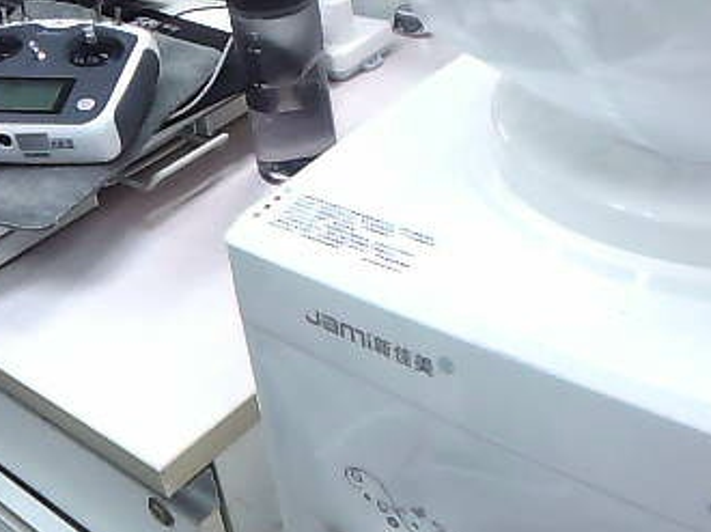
Camera-to-spot at (33, 108) range? Answer in a sentence. From the lens, the spot at (33, 108) is about 29.1 inches away.
The remote controller seen at (33, 89) — depth? Answer in a sentence. From where the picture was taken, the remote controller seen at (33, 89) is about 29.7 inches away.
So how far away from us is the black-lidded bottle seen at (281, 50) in this picture? Answer in a sentence. From the viewpoint of this photo, the black-lidded bottle seen at (281, 50) is 29.9 inches away.
